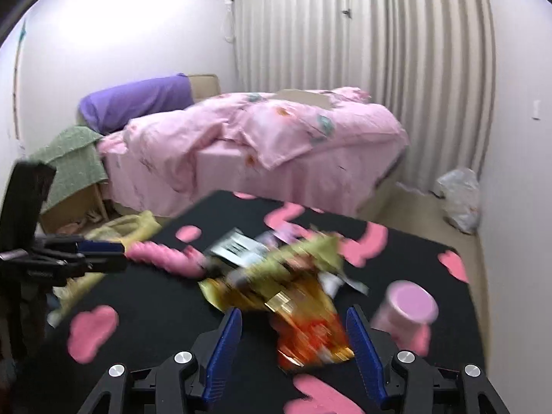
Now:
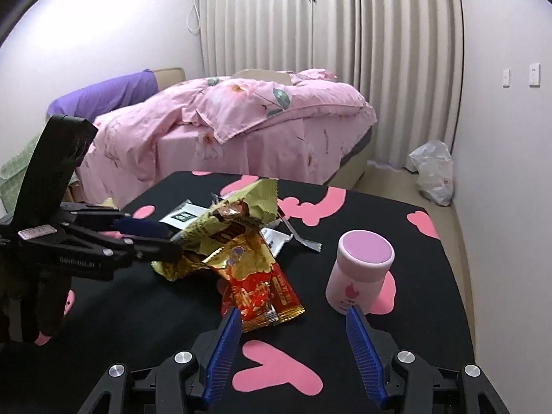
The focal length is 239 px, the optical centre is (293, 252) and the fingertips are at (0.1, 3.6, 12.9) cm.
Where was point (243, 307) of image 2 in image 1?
[302, 349]
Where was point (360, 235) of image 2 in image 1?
[410, 292]
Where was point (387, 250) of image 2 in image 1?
[431, 305]
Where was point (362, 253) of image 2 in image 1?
[411, 309]
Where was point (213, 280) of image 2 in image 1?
[265, 316]
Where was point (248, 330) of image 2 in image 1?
[303, 367]
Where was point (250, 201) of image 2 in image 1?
[316, 254]
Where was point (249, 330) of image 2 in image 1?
[304, 367]
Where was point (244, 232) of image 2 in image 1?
[304, 278]
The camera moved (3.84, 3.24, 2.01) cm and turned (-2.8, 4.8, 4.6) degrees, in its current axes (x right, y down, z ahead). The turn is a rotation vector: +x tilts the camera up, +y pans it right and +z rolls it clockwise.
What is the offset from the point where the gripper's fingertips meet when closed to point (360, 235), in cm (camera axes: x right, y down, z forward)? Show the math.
Same point in image 1: (410, 292)
Lens distortion: too large to triangulate
Depth by eye ≈ 20.5 cm
Right of the camera ≈ 5.9 cm
Down from the camera ≈ -1.5 cm
From the fingertips = (right, down, depth) − fingertips = (5.9, -1.5, 20.5) − (0.1, 3.6, 12.9) = (5.8, -5.1, 7.6) cm
Is that point where the fingertips would close? no
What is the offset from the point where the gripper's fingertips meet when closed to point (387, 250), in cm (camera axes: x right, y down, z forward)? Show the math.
Same point in image 1: (431, 305)
Lens distortion: too large to triangulate
Depth by eye ≈ 19.3 cm
Right of the camera ≈ 8.1 cm
Down from the camera ≈ -0.2 cm
From the fingertips = (right, down, depth) − fingertips = (8.1, -0.2, 19.3) − (0.1, 3.6, 12.9) = (8.0, -3.8, 6.4) cm
Is that point where the fingertips would close? no
